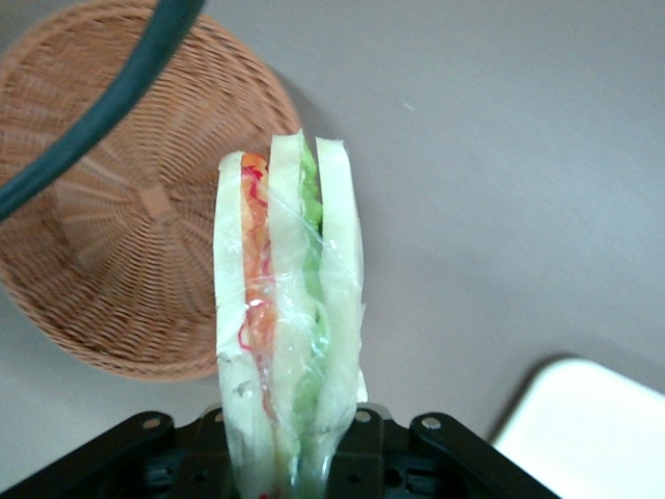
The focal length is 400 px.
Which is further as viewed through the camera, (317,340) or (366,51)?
(366,51)

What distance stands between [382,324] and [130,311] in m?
0.23

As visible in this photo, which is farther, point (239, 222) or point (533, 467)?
point (533, 467)

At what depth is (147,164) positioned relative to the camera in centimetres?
34.2

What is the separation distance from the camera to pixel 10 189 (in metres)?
0.13

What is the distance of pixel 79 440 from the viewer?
432 mm

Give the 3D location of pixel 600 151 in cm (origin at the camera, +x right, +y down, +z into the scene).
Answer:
(19.7, -7.7, 29.7)

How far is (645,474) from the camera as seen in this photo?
0.33 m

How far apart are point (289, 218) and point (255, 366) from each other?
1.50 inches

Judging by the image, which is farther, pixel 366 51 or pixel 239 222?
pixel 366 51

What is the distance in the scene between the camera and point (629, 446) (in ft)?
1.08

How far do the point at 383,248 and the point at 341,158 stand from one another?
0.742ft

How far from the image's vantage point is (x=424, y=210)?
0.33 m

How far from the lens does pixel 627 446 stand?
329 mm

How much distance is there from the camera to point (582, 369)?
0.32 meters

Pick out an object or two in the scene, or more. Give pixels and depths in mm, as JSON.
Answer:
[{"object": "sandwich", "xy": [289, 312], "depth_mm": 101}, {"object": "tray", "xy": [592, 426], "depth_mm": 331}, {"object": "basket", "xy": [125, 239], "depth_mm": 359}]

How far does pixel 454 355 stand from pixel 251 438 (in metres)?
0.28

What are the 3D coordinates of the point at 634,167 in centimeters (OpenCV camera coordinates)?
(22.1, -6.4, 29.5)
